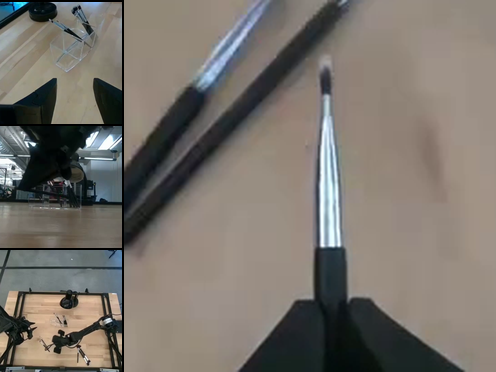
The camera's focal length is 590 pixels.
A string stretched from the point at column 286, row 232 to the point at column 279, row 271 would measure 0.5 inches.
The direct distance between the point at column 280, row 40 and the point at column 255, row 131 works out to 1.4 inches.
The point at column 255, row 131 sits 7.4 inches from the camera.
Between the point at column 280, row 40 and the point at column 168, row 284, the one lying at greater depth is the point at column 280, row 40.
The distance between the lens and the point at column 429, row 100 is 7.4 inches.
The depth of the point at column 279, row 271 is 6.6 inches.
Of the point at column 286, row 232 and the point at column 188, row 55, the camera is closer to the point at column 286, row 232.
